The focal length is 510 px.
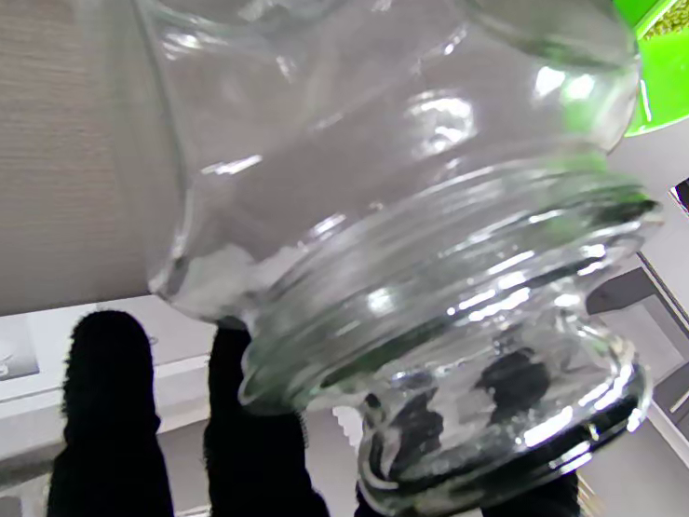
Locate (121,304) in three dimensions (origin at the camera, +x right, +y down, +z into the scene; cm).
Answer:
(-15.8, 3.3, 36.7)

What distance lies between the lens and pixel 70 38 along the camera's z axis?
17.8cm

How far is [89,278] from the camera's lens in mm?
326

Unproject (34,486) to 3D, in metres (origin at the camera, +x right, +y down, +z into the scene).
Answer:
(-0.170, 0.126, 0.281)

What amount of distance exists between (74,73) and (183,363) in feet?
0.732

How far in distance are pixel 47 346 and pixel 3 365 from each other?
2.6cm

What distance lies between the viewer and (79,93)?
0.198m

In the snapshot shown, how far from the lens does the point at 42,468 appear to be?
287 mm

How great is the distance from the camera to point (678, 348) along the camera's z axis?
0.844 m

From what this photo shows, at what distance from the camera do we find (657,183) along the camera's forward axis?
27.54 inches

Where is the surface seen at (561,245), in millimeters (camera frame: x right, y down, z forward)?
(35, -2, 80)

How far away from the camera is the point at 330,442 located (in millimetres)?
370

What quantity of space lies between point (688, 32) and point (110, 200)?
361 millimetres

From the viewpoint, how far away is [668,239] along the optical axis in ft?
2.938

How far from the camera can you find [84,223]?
0.891 feet
